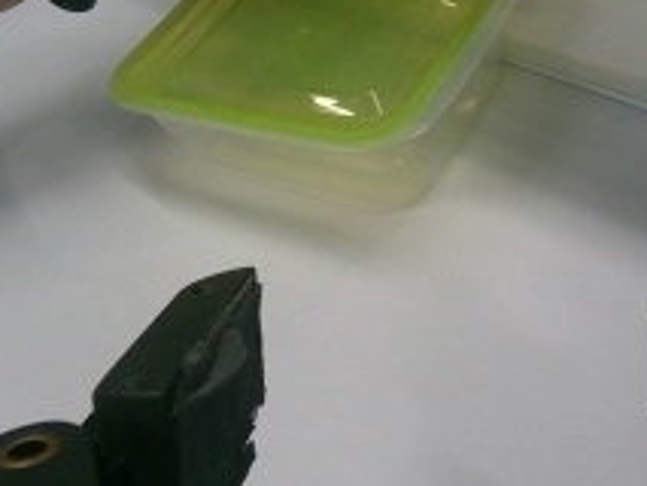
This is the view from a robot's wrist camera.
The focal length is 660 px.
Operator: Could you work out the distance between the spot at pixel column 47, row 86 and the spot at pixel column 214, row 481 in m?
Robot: 0.392
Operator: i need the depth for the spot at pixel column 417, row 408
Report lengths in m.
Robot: 0.202
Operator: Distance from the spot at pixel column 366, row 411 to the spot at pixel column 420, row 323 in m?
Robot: 0.035
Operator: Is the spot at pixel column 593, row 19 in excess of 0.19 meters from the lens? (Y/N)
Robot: Y
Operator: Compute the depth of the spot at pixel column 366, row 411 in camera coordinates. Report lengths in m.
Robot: 0.208
